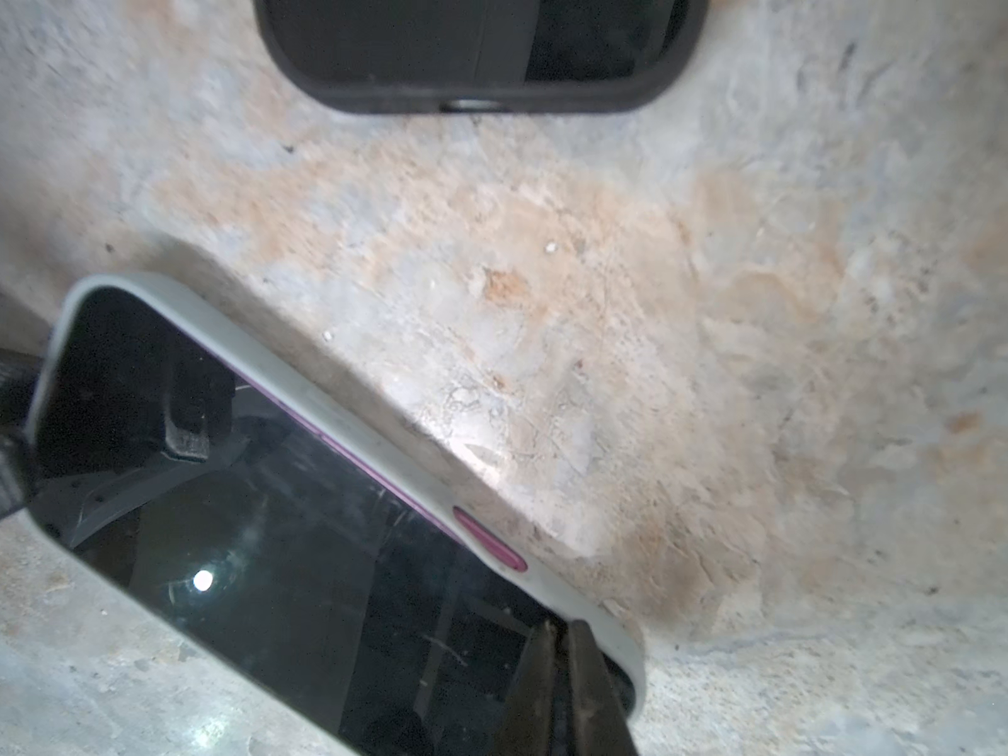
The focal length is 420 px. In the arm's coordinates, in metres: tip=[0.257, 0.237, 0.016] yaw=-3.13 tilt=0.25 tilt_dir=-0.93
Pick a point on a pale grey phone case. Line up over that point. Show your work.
Pale grey phone case: at (336, 421)
Spot straight below the gripper: (553, 611)
Gap right in the image ≈ -0.045 m
Gap up in the image ≈ 0.048 m
Image right, in the arm's axes = (cos(yaw), sin(yaw)) = (cos(-3.13), sin(-3.13)) = (-1.000, -0.012)
Image up, in the arm's axes = (-sin(yaw), cos(yaw)) = (0.012, -1.000)
Move = gap right × image right + gap up × image up = -0.045 × (-1.000, -0.012) + 0.048 × (0.012, -1.000) = (0.046, -0.047) m
New position = tip + move = (0.257, 0.237) + (0.046, -0.047) = (0.303, 0.190) m
Distance to move = √(0.046² + (-0.047)²) = 0.066 m
Already lined up (within 0.02 m)? 0.066 ≥ 0.02, so no
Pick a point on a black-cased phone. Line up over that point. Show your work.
Black-cased phone: at (479, 52)
Spot straight below the gripper: (553, 611)
Gap right in the image ≈ -0.010 m
Gap up in the image ≈ 0.107 m
Image right, in the arm's axes = (cos(yaw), sin(yaw)) = (cos(-3.13), sin(-3.13)) = (-1.000, -0.012)
Image up, in the arm's axes = (-sin(yaw), cos(yaw)) = (0.012, -1.000)
Move = gap right × image right + gap up × image up = -0.010 × (-1.000, -0.012) + 0.107 × (0.012, -1.000) = (0.011, -0.107) m
New position = tip + move = (0.257, 0.237) + (0.011, -0.107) = (0.268, 0.130) m
Distance to move = √(0.011² + (-0.107)²) = 0.108 m
Already lined up (within 0.02 m)? 0.108 ≥ 0.02, so no
